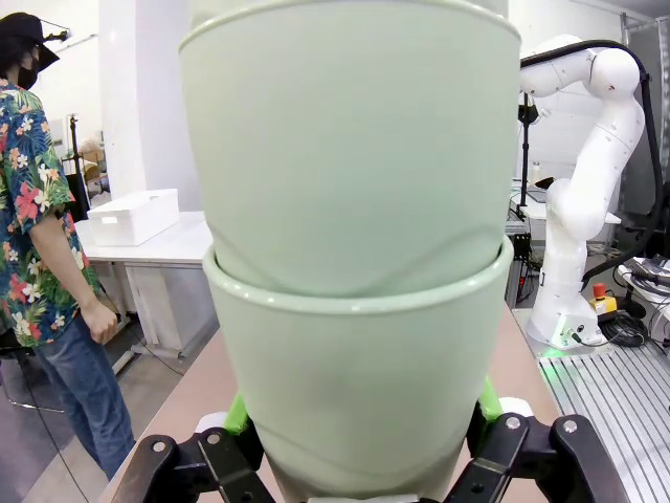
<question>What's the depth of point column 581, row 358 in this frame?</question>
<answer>778 millimetres</answer>
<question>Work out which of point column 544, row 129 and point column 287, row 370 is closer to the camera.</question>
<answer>point column 287, row 370</answer>
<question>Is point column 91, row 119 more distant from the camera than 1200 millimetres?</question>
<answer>yes</answer>
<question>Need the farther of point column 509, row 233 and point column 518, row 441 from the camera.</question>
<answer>point column 509, row 233</answer>
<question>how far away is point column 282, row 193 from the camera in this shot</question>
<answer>64 millimetres</answer>
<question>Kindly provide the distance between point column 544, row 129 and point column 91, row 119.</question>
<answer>4072 millimetres</answer>
